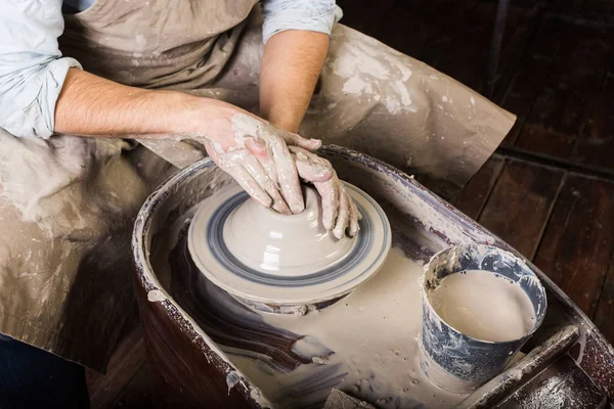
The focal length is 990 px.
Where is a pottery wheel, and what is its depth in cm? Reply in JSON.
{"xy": [284, 248], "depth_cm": 144.1}
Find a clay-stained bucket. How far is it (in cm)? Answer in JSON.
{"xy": [458, 347], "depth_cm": 130.2}
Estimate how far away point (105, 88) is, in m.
1.528
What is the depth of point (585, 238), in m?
2.158
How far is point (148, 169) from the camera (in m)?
1.691
